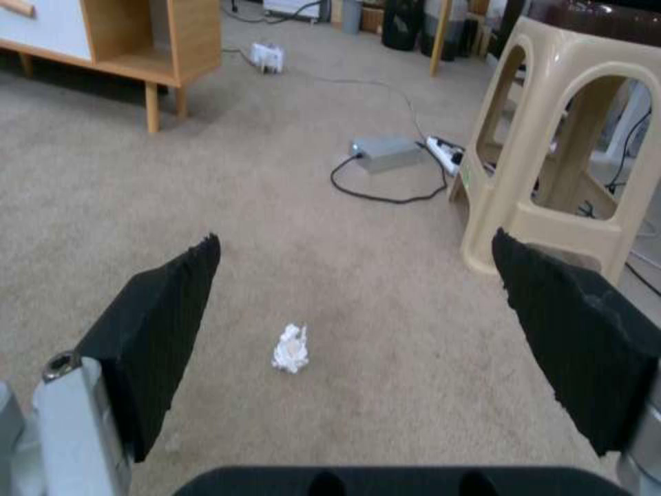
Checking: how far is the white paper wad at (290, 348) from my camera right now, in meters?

The white paper wad at (290, 348) sits about 0.56 m away.

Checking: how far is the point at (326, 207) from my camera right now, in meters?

The point at (326, 207) sits about 0.96 m away.

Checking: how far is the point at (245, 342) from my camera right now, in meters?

The point at (245, 342) sits about 0.60 m away.

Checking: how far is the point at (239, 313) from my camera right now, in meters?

The point at (239, 313) sits about 0.65 m away.

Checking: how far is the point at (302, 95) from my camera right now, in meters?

The point at (302, 95) sits about 1.66 m away.

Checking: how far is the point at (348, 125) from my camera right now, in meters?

The point at (348, 125) sits about 1.45 m away.

